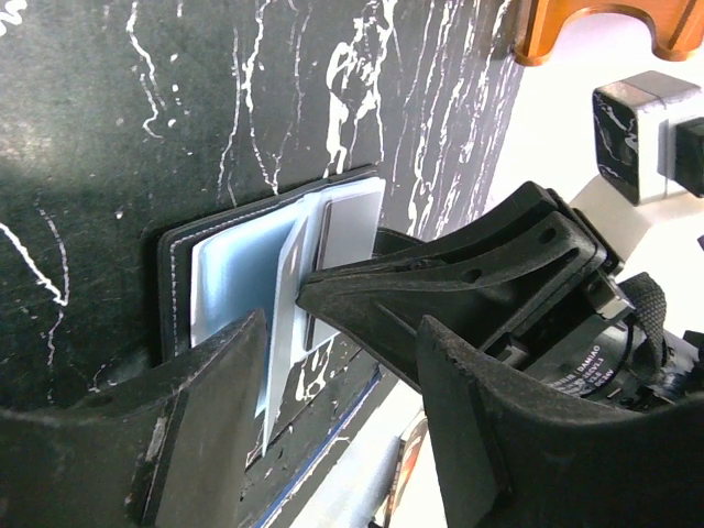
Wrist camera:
whether point (568,277) is farther from the viewer than point (325,393)
(yes/no)
No
How far does the camera sit from point (356,363)? Tell me briefly.
Maybe 36.2 centimeters.
I want to know how far point (618,248) is from the camera. Tell me briefly.
About 16.7 centimeters.
Tell me: point (295,339) or point (664,212), which is nearer the camera? Answer in a sentence.
It's point (664,212).
From the viewpoint of this shot, is point (226,421) under 15 centimeters away? (yes/no)
Yes
Q: distance between point (226,421) and point (325,393)? Answer in a sentence.
They're about 22.4 centimeters apart.
I need the actual distance from point (664,212) to point (618,248), not the on-screen one. Answer in a sentence.
It comes to 1.9 centimeters.
